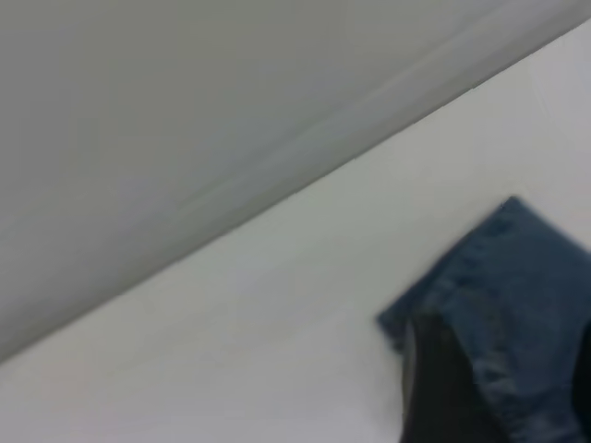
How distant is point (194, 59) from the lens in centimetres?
58.2

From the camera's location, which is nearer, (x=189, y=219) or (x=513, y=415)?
(x=513, y=415)

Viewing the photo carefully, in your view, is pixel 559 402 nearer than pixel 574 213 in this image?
Yes

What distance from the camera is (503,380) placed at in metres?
0.57

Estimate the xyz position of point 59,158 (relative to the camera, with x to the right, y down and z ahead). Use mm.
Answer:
(-251, -73, 593)

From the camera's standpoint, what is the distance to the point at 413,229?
72.7 centimetres

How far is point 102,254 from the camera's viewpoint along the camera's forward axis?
0.74m

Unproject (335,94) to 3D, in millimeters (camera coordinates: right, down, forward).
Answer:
(44, -172, 727)

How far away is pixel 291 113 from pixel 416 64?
7.45 inches

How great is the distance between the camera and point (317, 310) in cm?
69.6

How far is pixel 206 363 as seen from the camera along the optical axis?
27.03 inches

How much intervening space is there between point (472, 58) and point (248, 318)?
0.48m

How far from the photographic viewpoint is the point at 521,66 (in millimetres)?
822

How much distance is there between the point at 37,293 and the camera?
733 millimetres

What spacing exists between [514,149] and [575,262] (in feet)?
0.64

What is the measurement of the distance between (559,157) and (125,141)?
54.1cm

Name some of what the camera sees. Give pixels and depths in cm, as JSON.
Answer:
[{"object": "pants", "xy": [526, 268], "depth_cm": 63.7}]

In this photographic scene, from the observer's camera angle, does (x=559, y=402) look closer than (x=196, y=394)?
Yes
